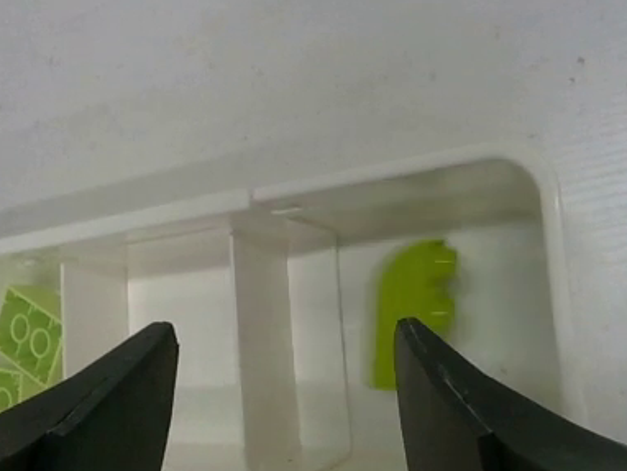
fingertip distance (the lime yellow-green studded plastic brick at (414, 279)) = 9 cm.
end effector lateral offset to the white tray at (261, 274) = Left 1 cm.
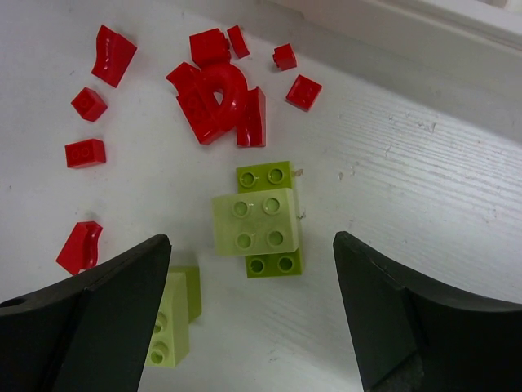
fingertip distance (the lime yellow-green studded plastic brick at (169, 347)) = 8 cm.
